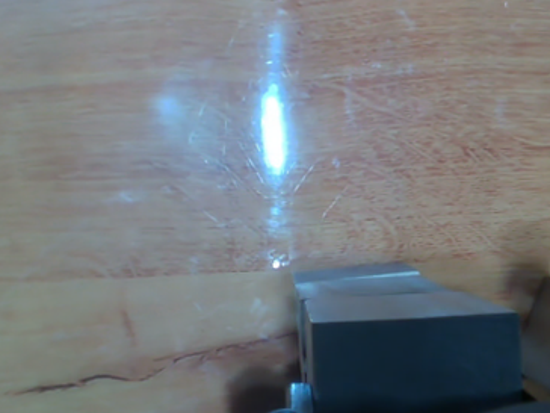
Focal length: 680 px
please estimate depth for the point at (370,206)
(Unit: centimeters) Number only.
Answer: 36.8
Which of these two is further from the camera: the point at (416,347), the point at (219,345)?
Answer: point at (219,345)
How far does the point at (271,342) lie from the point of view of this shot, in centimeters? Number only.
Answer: 36.8
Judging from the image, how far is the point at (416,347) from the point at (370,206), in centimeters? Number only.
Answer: 20.0
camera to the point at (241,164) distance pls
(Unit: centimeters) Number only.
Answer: 36.8
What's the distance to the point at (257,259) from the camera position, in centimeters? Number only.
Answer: 36.8
